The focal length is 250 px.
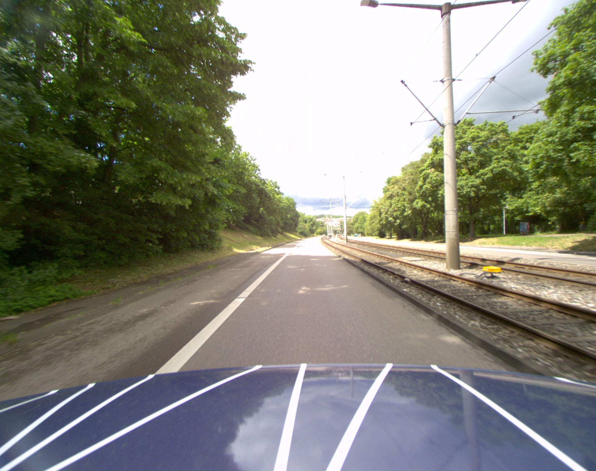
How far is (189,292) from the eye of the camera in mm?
8018

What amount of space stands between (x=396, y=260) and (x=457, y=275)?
5861 mm

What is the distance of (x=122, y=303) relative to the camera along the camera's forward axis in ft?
21.3

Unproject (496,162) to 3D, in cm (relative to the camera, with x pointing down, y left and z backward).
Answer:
(-689, -1879, -2350)

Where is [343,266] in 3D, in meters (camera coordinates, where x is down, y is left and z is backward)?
(1.58, -2.30, -12.78)

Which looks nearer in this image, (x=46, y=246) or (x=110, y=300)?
(x=110, y=300)

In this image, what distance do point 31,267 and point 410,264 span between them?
47.3 feet

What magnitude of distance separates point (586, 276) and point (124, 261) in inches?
623

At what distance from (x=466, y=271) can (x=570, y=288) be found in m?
3.75

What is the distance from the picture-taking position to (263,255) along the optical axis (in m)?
21.0

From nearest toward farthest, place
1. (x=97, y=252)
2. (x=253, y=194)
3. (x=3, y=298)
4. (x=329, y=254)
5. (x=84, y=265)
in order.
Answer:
(x=3, y=298) < (x=84, y=265) < (x=97, y=252) < (x=329, y=254) < (x=253, y=194)

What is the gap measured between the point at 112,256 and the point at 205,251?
8.79m

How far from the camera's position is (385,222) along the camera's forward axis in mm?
49495

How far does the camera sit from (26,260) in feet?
26.2

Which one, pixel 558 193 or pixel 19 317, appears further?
pixel 558 193

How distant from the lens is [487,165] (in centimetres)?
2404

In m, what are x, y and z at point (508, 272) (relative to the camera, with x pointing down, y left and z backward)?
(1.41, -8.09, -9.53)

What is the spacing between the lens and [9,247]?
5210mm

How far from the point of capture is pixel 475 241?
25.7 meters

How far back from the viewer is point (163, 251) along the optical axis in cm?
1443

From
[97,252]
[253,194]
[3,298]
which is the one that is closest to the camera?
[3,298]

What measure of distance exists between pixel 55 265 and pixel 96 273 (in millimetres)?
1932

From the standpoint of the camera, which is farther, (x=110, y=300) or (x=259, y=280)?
(x=259, y=280)
